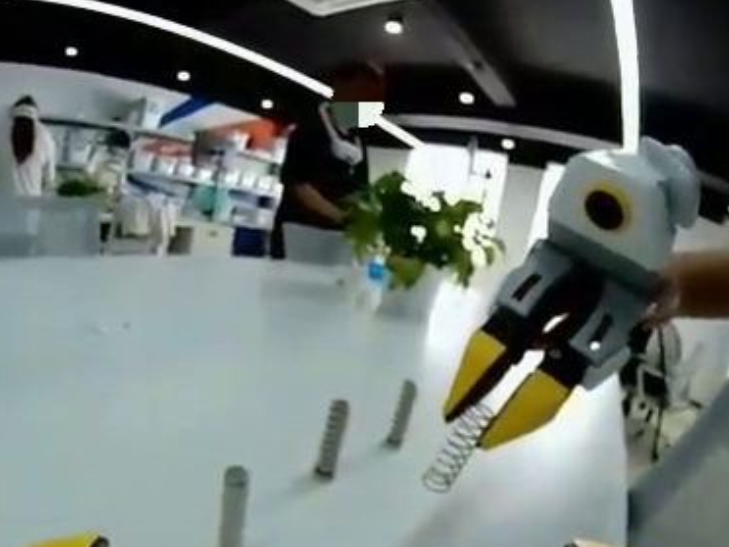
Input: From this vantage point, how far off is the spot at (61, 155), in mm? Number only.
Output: 3686
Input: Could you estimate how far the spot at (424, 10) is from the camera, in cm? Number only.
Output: 321.9
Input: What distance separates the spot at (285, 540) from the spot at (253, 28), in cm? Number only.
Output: 478.9
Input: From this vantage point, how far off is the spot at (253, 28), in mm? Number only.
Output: 3855
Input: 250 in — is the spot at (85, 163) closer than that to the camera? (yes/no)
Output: Yes
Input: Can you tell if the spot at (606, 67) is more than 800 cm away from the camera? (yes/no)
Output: No
